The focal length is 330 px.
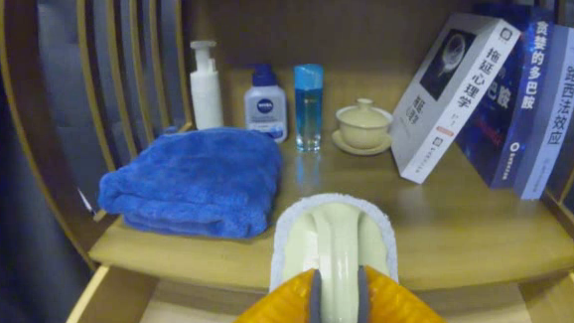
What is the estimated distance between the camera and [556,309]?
9.16 inches

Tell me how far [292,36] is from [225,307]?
446 mm

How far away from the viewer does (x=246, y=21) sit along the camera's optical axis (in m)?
0.463

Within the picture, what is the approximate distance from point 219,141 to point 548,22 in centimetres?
41.3

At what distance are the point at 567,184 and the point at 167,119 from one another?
0.551 m

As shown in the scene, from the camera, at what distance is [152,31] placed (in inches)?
15.01

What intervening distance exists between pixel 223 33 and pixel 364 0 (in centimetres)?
22.8

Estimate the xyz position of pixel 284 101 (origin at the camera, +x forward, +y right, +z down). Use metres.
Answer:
(0.460, -0.005, -0.097)

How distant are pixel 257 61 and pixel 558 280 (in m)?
0.548

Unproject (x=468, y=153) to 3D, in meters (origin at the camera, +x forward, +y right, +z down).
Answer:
(0.435, 0.270, -0.012)

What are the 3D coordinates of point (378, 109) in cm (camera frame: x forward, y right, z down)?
(46.8, 13.6, -8.9)

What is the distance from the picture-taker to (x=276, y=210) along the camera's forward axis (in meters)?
0.353

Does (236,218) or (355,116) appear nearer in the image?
(236,218)

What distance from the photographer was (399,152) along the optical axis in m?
0.416

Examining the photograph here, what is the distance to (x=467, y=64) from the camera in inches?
12.39

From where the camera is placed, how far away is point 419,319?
92mm

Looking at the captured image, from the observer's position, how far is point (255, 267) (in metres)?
0.277

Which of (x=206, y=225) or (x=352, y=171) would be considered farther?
(x=352, y=171)

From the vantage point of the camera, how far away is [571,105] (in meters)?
0.258

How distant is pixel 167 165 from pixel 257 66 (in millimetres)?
215

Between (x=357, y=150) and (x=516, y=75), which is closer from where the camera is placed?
(x=516, y=75)
